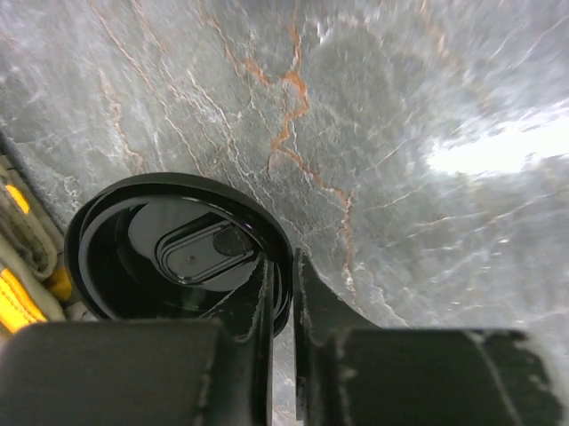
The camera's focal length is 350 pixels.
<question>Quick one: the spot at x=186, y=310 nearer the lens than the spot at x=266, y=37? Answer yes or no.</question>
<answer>no</answer>
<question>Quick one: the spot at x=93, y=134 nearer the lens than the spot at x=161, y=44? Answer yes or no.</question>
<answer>no</answer>
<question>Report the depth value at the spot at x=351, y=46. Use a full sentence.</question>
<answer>The depth of the spot at x=351, y=46 is 122 millimetres.</answer>
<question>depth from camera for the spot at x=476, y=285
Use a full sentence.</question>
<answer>Measured from the camera, the spot at x=476, y=285 is 140 millimetres away.</answer>
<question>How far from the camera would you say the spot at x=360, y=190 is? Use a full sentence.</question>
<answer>From the lens, the spot at x=360, y=190 is about 139 millimetres away.</answer>
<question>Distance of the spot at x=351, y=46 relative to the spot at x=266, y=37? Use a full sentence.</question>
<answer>The direct distance between the spot at x=266, y=37 and the spot at x=351, y=46 works out to 32 millimetres.</answer>
